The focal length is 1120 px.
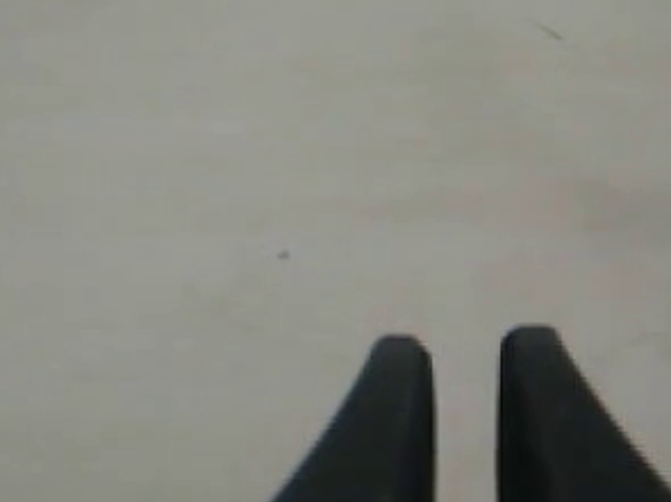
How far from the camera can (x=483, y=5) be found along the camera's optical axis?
508 millimetres

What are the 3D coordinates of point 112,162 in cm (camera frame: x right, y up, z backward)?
(-9.0, 3.7, -47.0)

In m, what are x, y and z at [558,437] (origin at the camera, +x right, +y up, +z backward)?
(0.018, -0.015, -0.093)

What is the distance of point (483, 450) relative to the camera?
330 mm

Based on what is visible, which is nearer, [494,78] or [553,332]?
[553,332]

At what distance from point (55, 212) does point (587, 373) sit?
0.220 meters

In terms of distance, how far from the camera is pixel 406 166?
1.415 feet

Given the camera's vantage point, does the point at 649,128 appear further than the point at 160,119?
No

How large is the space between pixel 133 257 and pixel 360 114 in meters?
0.108

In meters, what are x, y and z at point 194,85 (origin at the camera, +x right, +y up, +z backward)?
(-0.062, 0.074, -0.502)

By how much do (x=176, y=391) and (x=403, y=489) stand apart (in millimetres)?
289

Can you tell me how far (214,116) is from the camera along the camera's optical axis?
480 millimetres

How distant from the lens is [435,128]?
0.445 m

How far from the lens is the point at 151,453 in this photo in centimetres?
35.5

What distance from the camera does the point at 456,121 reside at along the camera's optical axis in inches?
17.59

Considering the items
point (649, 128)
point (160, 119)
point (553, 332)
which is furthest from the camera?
point (160, 119)

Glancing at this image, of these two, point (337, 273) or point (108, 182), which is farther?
point (108, 182)

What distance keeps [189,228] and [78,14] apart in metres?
0.192

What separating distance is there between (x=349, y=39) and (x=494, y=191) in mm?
132

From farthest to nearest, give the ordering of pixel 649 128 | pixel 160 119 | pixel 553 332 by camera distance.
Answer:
pixel 160 119, pixel 649 128, pixel 553 332

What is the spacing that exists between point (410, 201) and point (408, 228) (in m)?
0.015

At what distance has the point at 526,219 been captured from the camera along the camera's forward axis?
1.303ft

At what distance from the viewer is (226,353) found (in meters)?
0.379
